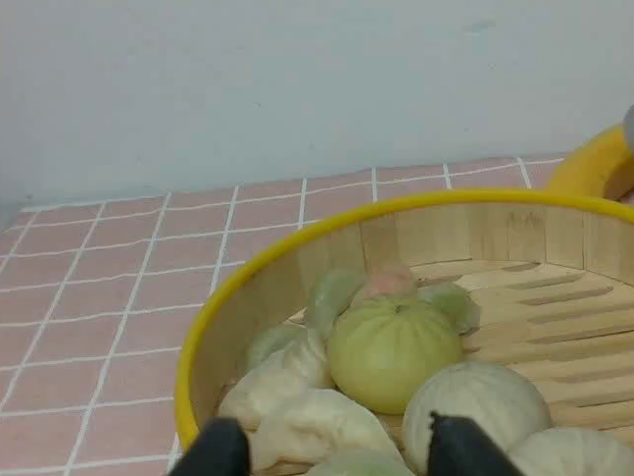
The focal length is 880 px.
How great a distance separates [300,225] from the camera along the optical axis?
535 millimetres

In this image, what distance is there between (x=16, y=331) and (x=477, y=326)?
0.248 m

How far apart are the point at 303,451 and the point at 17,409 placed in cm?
16.8

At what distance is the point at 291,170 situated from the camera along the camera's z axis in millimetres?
592

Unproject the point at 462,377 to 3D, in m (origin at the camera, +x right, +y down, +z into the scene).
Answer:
(0.052, 0.050, 0.317)

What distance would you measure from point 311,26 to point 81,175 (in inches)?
7.49

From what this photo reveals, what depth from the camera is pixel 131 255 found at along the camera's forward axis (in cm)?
53.3

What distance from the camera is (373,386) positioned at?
343 mm

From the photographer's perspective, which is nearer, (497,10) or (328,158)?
(497,10)

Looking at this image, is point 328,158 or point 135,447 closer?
point 135,447

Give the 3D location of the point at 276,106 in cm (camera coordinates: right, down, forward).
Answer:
(-2.6, -8.4, 56.8)

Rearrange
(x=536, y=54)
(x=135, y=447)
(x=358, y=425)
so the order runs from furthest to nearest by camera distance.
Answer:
(x=536, y=54) → (x=135, y=447) → (x=358, y=425)

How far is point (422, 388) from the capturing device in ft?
1.074

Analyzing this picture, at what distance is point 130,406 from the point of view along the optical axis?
0.410 meters

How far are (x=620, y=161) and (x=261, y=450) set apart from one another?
27.7cm

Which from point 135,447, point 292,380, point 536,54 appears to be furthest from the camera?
point 536,54

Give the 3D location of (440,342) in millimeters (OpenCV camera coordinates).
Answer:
(49, 41, 350)

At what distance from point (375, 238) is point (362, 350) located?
3.70 inches

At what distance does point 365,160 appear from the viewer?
1.913 ft

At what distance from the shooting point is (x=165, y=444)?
0.386m

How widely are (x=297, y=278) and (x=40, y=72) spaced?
25.9cm

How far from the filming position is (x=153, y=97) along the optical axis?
571mm

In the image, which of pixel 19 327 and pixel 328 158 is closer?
pixel 19 327
